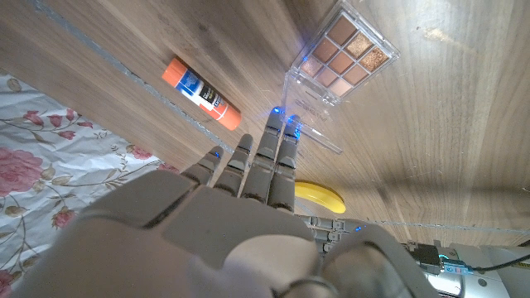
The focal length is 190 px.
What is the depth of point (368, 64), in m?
0.172
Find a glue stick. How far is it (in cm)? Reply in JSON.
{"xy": [179, 75], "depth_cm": 21.6}
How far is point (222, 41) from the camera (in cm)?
19.1
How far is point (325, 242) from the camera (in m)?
0.363
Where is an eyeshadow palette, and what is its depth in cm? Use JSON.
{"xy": [349, 52], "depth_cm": 16.8}
